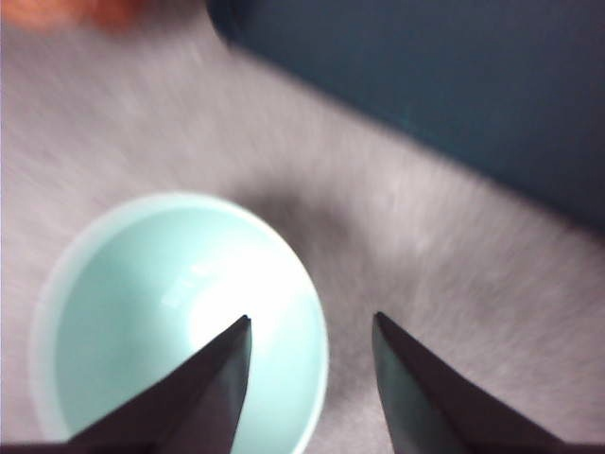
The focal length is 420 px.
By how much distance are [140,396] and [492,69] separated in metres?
0.199

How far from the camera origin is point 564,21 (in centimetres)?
19.6

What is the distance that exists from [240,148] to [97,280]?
95 mm

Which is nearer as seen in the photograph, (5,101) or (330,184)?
(330,184)

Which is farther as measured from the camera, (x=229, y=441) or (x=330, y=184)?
(x=330, y=184)

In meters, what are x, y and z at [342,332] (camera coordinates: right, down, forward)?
(0.016, 0.051, 0.205)

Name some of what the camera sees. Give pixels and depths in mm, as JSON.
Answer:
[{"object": "dark flat tray", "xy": [454, 84], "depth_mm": 204}, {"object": "teal bowl", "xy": [123, 312], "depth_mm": 203}]

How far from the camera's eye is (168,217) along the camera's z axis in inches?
7.09

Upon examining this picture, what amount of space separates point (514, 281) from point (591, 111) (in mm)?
83

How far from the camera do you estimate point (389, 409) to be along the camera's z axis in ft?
0.340

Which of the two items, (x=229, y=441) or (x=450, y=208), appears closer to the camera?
(x=229, y=441)

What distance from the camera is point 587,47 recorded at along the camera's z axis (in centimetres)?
19.3

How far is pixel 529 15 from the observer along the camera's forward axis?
0.656 ft

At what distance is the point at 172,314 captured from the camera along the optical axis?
0.220 meters

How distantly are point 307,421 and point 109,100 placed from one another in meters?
0.206

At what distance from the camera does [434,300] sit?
0.650ft

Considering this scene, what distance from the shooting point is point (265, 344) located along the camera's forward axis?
20.9 cm

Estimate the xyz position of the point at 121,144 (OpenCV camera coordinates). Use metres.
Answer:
(-0.107, -0.046, 0.244)
